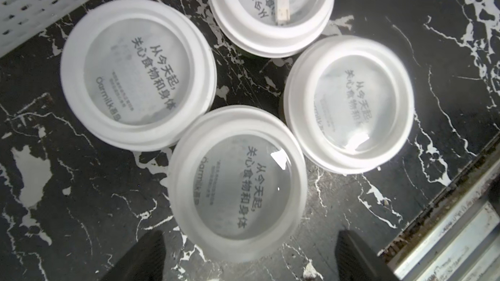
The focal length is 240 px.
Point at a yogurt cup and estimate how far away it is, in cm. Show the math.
Location: (138, 68)
Edge pixels: (82, 18), (189, 125)
Apparent span = √((189 - 82)² + (125 - 18)²) = 151 px
Actual span ≈ 7.5 cm
Depth = focal length · actual span / apparent span = 240 · 7.5 / 151 = 11.9 cm
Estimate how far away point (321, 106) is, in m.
0.127
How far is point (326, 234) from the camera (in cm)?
19.9
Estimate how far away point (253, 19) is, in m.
0.123
